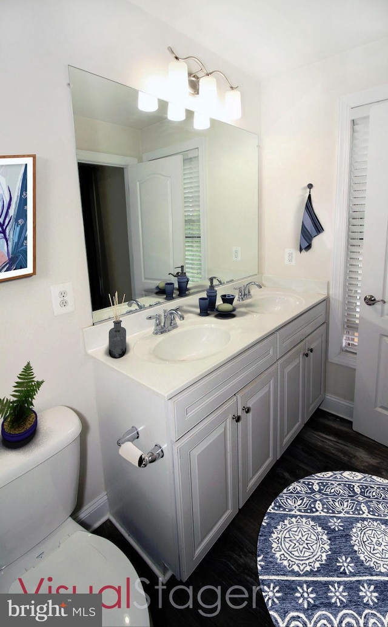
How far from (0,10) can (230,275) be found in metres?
1.65

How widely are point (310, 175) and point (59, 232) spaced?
5.42ft

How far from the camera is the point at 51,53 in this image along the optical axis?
1208 mm

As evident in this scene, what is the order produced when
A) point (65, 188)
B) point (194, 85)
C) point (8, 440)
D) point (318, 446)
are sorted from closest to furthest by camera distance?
point (8, 440)
point (65, 188)
point (194, 85)
point (318, 446)

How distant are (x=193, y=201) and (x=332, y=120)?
0.99 meters

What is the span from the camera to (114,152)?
1.49 meters

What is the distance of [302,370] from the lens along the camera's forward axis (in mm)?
2031

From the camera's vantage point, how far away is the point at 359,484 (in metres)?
1.17

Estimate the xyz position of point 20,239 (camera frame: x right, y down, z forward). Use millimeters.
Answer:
(-590, -252, 1161)

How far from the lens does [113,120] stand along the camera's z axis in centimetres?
146

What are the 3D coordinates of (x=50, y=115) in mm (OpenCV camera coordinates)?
(-518, -714, 1226)

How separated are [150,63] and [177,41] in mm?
266

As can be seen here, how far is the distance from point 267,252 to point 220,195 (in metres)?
0.60

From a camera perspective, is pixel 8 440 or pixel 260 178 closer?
pixel 8 440

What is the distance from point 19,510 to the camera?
1047 millimetres

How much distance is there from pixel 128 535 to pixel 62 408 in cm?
70

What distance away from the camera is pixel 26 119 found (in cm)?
117

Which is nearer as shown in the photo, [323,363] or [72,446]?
[72,446]

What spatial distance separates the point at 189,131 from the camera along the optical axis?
1.85 metres

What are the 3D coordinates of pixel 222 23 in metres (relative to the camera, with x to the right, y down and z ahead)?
(0.14, -1.40, 1.65)

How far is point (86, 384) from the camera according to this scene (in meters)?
1.47

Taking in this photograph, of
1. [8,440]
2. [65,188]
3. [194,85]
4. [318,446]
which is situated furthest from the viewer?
[318,446]

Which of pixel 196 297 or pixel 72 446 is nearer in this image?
pixel 72 446
